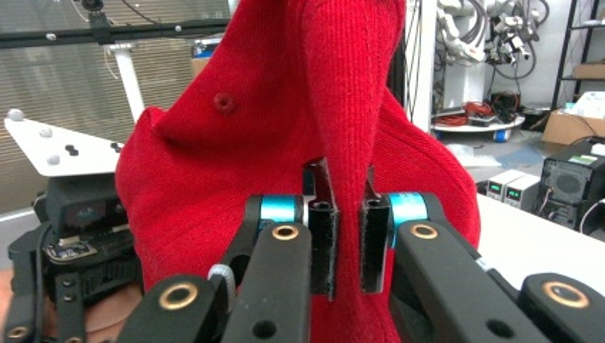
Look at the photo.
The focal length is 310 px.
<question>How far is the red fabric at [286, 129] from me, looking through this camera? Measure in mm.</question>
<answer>131 mm</answer>
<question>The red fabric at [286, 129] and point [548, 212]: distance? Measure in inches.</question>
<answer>65.7 in</answer>
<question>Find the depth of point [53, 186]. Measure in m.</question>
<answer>0.175 m</answer>
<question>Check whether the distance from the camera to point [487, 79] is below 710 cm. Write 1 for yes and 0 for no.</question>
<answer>1</answer>
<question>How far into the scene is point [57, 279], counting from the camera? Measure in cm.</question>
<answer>15.9 cm</answer>
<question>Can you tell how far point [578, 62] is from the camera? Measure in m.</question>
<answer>2.533 m</answer>
